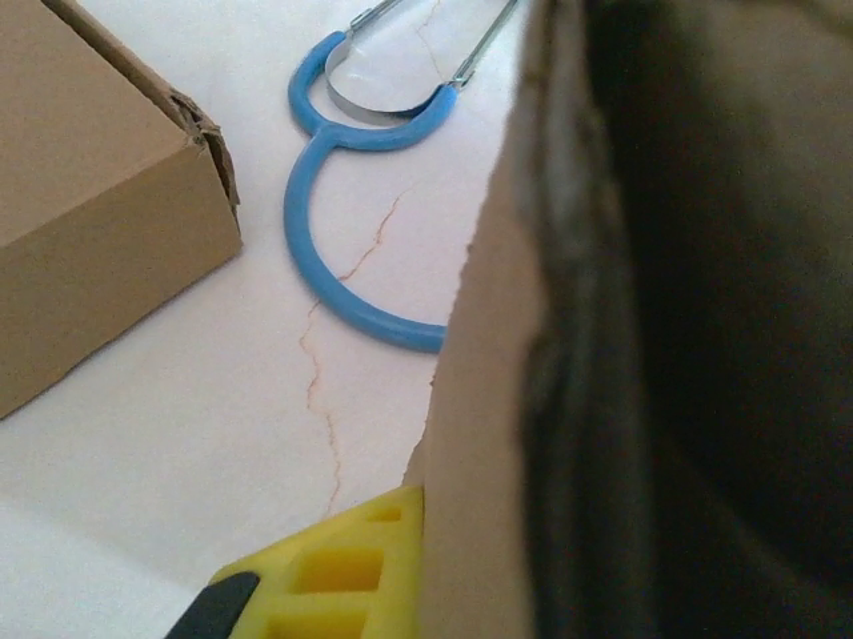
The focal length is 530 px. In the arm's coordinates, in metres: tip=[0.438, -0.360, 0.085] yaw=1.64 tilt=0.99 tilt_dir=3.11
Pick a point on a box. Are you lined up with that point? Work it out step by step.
Box: pixel (120, 192)
Spot straight below the gripper: (402, 555)
Error right in the picture ≈ -0.078 m
Error up in the picture ≈ 0.078 m
Picture right, in the arm's axes = (cos(yaw), sin(yaw)) = (cos(1.64), sin(1.64)) = (-0.069, 0.998)
Picture up, in the arm's axes = (-sin(yaw), cos(yaw)) = (-0.998, -0.069)
Move = error right * picture right + error up * picture up = -0.078 * (-0.069, 0.998) + 0.078 * (-0.998, -0.069) = (-0.072, -0.083) m
Target = tip + move = (0.438, -0.360) + (-0.072, -0.083) = (0.366, -0.443) m
Distance to move = sqrt((-0.072)^2 + (-0.083)^2) = 0.110 m
Lined up (within 0.02 m)? 0.110 >= 0.02, so no
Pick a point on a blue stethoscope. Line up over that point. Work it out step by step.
Blue stethoscope: pixel (416, 336)
Spot straight below the gripper: (402, 555)
Error right in the picture ≈ 0.003 m
Error up in the picture ≈ 0.066 m
Picture right, in the arm's axes = (cos(yaw), sin(yaw)) = (cos(1.64), sin(1.64)) = (-0.069, 0.998)
Picture up, in the arm's axes = (-sin(yaw), cos(yaw)) = (-0.998, -0.069)
Move = error right * picture right + error up * picture up = 0.003 * (-0.069, 0.998) + 0.066 * (-0.998, -0.069) = (-0.066, -0.002) m
Target = tip + move = (0.438, -0.360) + (-0.066, -0.002) = (0.372, -0.362) m
Distance to move = sqrt((-0.066)^2 + (-0.002)^2) = 0.066 m
Lined up already (within 0.02 m)? 0.066 >= 0.02, so no
